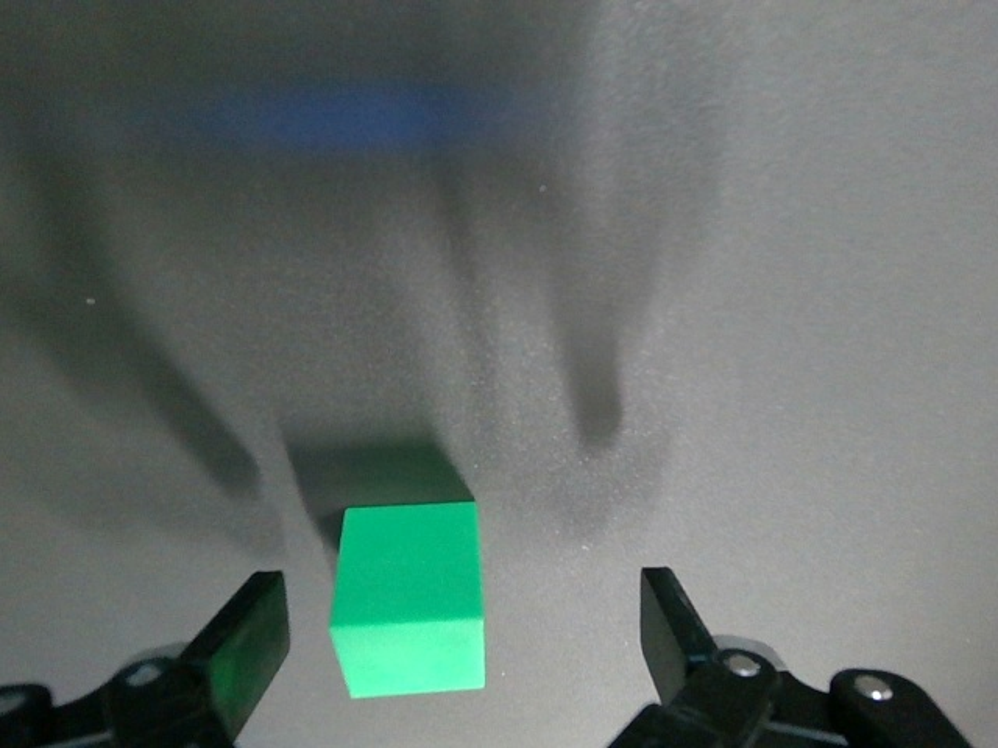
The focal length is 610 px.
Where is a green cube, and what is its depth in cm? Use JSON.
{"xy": [407, 622], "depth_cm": 13.4}
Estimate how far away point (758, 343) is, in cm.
13.3
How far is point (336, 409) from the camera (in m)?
0.14
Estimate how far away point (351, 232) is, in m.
0.11
